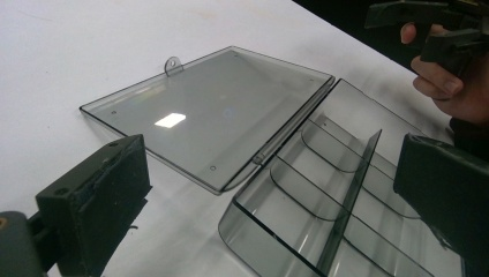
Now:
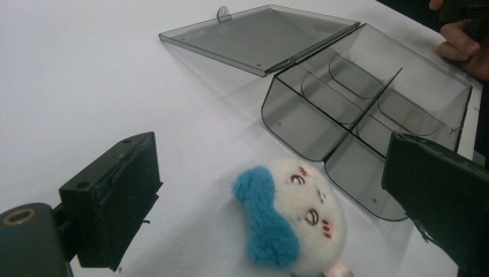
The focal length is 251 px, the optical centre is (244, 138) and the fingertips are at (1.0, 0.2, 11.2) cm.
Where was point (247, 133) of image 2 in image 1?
[201, 258]
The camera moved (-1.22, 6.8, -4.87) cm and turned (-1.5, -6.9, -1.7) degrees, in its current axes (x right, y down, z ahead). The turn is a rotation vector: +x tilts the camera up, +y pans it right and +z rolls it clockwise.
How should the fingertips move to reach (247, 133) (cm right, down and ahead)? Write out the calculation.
Match in image 1: (201, 258)
Lens distortion: small
Corrected for the turn = (201, 258) rotated by (1.5, 6.9, 1.7) degrees = (229, 248)
Disparity in y = 248 − 133 = 115 px
Pixels from centre = 248 − 138 = 110 px
Depth = (focal length × move down − pixels from centre × move ahead) ÷ disparity = (251 × 6.8 − 110 × (-4.87)) ÷ 115 = (1706.8 − (-535.7)) ÷ 115 = 2242.5 ÷ 115 = 19.5 cm
Right of the camera = (x − centre x) × depth ÷ focal length = (247 − 244) × 19.5 ÷ 251 = 0.2 cm
Down from the camera = (y − centre y) × depth ÷ focal length = (133 − 138) × 19.5 ÷ 251 = -0.4 cm
Offset = (right, down, depth) − fingertips = (0.2, -0.4, 19.5) − (1.0, 0.2, 11.2) = (-0.8, -0.6, 8.3) cm
Would closing now pinch that exact spot? no
